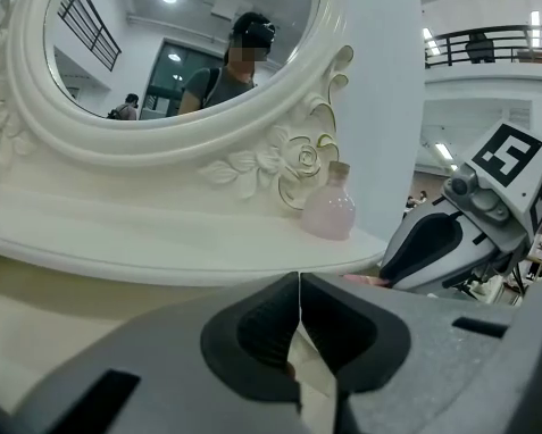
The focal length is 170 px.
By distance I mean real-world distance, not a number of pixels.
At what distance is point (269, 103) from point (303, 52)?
104mm

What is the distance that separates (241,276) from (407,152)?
64.1cm

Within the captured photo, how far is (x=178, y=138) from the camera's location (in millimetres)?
167

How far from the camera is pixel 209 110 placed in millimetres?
170

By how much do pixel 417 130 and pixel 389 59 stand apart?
30.2cm

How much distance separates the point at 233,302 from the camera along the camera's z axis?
75 mm

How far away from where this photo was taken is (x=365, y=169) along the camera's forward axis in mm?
375

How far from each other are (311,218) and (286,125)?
0.453 ft

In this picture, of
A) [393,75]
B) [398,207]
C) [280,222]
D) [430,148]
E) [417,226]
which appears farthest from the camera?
[430,148]

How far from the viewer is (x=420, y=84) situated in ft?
1.280

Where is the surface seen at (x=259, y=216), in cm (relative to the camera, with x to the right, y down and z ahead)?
(-1.7, -0.1, 25.5)

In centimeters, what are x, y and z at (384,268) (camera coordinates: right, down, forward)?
(11.0, 5.5, 14.8)

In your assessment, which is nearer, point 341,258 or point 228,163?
point 341,258

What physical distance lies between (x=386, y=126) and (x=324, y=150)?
0.939 ft

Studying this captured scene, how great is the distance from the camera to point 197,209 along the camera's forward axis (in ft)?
0.719

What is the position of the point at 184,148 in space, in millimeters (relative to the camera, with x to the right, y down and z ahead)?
(-98, -73, 174)

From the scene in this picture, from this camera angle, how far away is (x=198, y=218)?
0.676 feet

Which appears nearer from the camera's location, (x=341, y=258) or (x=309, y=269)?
(x=309, y=269)

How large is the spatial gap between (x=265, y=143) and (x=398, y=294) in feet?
0.722

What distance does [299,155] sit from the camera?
0.751 ft

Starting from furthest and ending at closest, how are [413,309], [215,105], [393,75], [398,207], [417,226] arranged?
[398,207], [393,75], [215,105], [417,226], [413,309]

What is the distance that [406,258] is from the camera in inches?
5.65

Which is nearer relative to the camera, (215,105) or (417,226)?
(417,226)
